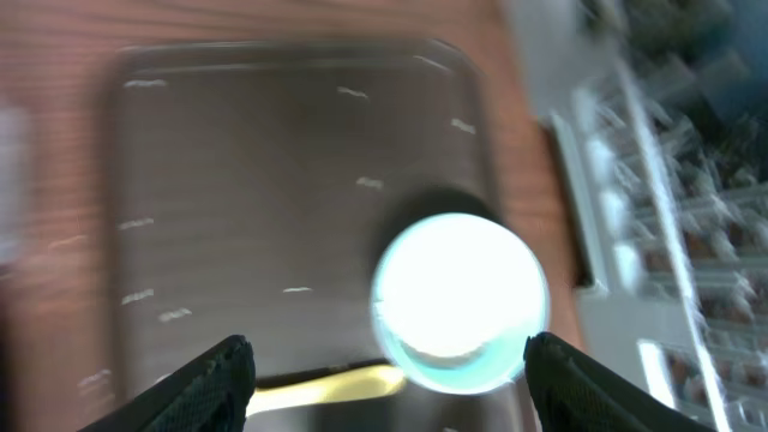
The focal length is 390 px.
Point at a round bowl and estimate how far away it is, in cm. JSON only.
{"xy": [456, 305], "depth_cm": 30.0}
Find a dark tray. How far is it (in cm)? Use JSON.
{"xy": [241, 180], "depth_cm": 29.3}
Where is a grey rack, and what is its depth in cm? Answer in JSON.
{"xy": [672, 216], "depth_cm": 24.8}
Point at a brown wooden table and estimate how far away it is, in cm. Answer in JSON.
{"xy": [516, 72], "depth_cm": 35.6}
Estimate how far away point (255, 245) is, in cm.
28.8
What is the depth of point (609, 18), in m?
0.264
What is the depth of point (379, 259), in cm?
30.5
